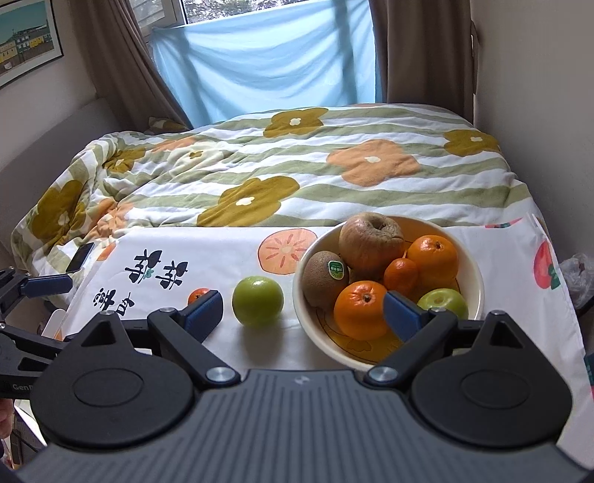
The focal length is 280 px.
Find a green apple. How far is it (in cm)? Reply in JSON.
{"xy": [258, 301], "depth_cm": 26.5}
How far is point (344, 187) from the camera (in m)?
0.746
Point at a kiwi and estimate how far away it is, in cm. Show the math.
Position in the image: (325, 279)
Edges: (309, 303), (338, 255)
Size in pixels = √((338 − 309)² + (303 − 255)²) = 56 px
Real size ≈ 5.8 cm
Distance = focal length × real size ÷ size in pixels = 280 × 5.8 ÷ 56 = 29.0 cm
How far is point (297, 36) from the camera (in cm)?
123.2
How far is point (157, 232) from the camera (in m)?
0.447
